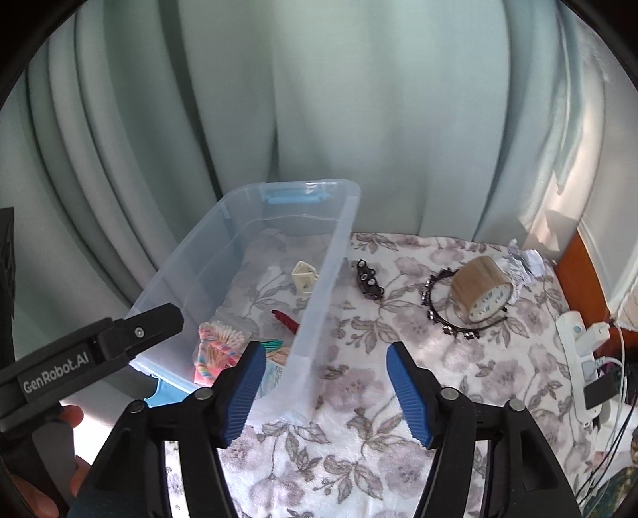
For this image, determine the depth of the spot at (189, 224). Use inches. Digits only.
=> 15.3
What is the distance between the camera and the spot at (404, 397) (inches)? Digits only.
=> 3.5
What's the camera depth reading for the spot at (333, 431) (inches)? Digits only.
=> 9.6
which one closer to camera, the spot at (272, 171) or the spot at (162, 190)?
=> spot at (162, 190)
